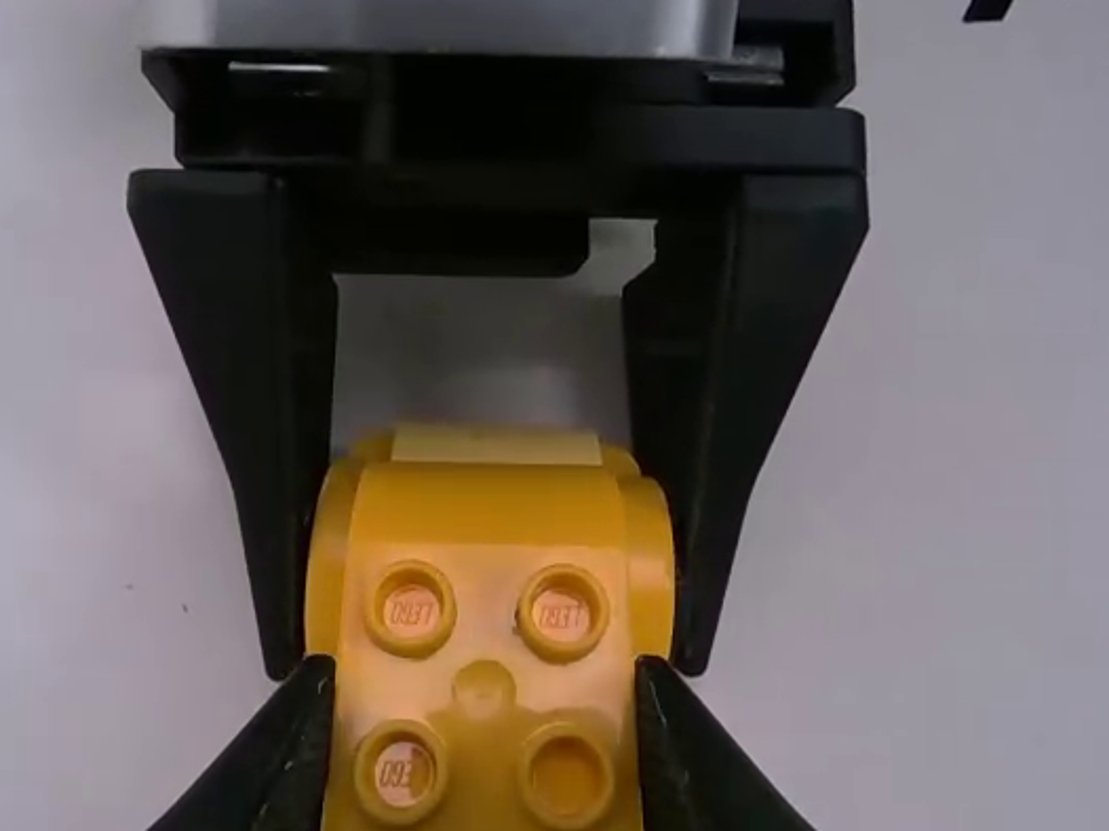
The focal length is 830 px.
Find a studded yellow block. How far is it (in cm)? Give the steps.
Location: (483, 621)
Edges: (336, 664), (633, 664)
Size in the image = 633 - 336 = 297 px
Actual size ≈ 3.2 cm
Depth = focal length · actual size / size in the image = 830 · 3.2 / 297 = 8.9 cm
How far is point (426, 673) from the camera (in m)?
0.088
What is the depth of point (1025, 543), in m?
0.159
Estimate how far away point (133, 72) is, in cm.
21.3
